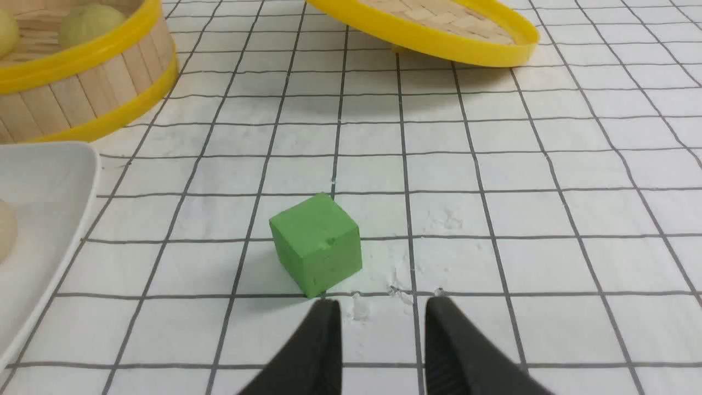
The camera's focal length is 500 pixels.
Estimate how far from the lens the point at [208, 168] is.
About 347 millimetres.
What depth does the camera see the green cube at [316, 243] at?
About 244 millimetres.
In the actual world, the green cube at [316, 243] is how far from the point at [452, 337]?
About 156 millimetres.
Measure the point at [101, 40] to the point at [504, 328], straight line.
About 326 millimetres.
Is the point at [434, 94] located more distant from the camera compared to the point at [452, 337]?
Yes.
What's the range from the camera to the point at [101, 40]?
About 351 millimetres.
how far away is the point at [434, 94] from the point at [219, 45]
About 222 millimetres.
